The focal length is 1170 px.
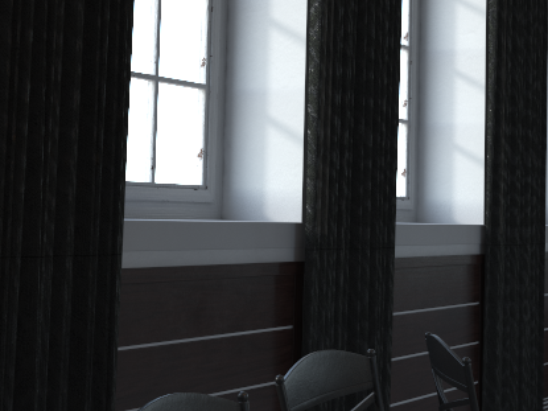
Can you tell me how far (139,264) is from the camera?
330 cm

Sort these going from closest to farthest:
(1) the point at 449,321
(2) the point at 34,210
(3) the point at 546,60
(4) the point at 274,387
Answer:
1. (2) the point at 34,210
2. (4) the point at 274,387
3. (1) the point at 449,321
4. (3) the point at 546,60

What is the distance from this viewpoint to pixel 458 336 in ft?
16.7

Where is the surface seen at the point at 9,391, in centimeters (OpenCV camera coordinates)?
(-61, 43, 280)

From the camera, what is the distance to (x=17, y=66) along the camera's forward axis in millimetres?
2783

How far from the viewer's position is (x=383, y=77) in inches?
169

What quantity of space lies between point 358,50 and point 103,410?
1.73 m

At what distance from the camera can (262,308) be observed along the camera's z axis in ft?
12.5

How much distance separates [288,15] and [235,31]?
0.76 ft

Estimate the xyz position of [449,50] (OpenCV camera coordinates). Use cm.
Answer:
(82, -72, 540)

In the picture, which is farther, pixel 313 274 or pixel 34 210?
pixel 313 274

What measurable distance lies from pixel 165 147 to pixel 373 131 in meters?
0.79

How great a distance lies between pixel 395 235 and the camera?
15.0 ft

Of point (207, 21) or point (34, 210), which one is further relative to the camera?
point (207, 21)

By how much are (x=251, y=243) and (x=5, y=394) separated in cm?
115

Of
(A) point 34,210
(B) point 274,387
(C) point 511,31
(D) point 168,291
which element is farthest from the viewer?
(C) point 511,31

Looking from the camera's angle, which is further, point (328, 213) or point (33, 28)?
point (328, 213)

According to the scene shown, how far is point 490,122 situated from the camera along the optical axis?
206 inches

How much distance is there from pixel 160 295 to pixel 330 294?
834 mm

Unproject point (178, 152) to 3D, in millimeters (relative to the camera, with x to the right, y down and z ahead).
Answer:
(-324, -182, 4014)

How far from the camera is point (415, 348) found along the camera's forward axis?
15.5ft

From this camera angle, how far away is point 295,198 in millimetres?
4022

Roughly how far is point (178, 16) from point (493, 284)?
6.80 ft
